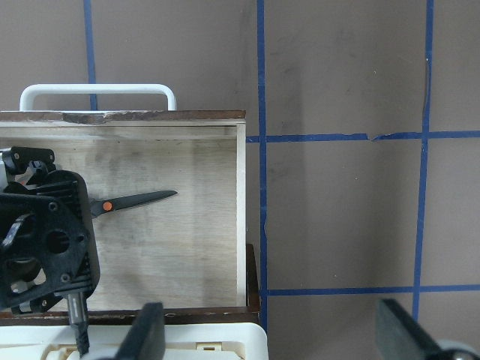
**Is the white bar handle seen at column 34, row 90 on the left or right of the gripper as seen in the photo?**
Left

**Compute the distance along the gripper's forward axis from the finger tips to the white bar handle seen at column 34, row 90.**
22.1 cm

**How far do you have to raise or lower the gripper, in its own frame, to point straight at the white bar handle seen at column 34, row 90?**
Up: 13.4 cm

